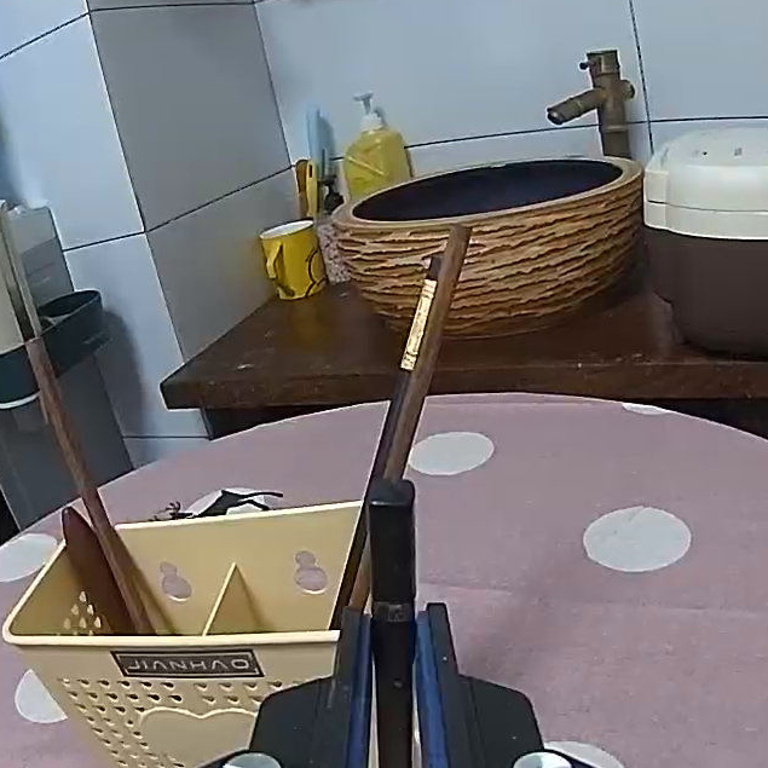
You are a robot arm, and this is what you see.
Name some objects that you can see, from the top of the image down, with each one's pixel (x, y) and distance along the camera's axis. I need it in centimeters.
bronze faucet: [610, 96]; 89.7 cm
yellow soap bottle: [379, 159]; 107.8 cm
brown woven basin: [550, 237]; 71.7 cm
yellow mug: [293, 260]; 108.7 cm
brown wooden chopstick: [419, 364]; 25.1 cm
brown wooden chopstick: [116, 572]; 29.0 cm

